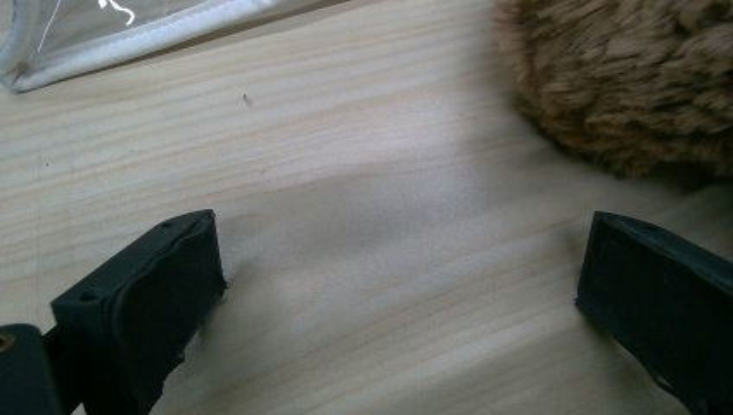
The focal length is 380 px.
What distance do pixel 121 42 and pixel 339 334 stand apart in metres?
0.126

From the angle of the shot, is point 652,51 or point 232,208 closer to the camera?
point 652,51

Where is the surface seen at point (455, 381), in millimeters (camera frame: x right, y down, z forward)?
(21, 41, 87)

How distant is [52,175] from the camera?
0.113 m

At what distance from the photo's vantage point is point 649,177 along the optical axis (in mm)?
112

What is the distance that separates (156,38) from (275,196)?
0.077 metres

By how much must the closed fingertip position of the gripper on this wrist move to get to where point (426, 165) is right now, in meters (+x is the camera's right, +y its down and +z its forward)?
(0.009, -0.020, 0.001)

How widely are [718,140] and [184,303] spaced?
115 millimetres

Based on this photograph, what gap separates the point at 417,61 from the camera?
133 mm

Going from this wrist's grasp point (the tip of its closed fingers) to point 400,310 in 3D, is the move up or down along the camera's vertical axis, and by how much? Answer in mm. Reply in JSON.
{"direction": "down", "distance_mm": 18}

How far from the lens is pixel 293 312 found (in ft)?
0.312

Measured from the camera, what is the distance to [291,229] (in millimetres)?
105

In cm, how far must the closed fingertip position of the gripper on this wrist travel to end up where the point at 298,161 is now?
3.7

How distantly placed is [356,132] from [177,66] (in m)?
0.070

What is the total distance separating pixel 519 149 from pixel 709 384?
0.073 m

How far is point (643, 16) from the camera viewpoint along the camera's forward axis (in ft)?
0.246

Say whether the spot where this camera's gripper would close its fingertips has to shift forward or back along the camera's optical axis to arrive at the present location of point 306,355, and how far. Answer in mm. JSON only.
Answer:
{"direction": "back", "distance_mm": 23}

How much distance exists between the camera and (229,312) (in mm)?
95

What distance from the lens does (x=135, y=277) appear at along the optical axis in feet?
0.200

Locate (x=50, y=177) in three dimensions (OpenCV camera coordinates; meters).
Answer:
(-0.096, -0.009, 0.113)

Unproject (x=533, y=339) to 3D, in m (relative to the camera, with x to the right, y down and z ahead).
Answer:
(0.041, 0.032, 0.091)

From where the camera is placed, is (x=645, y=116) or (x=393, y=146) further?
(x=393, y=146)

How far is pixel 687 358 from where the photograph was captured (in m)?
0.063

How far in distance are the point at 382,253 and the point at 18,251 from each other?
10.0 cm

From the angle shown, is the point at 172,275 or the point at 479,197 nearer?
the point at 172,275
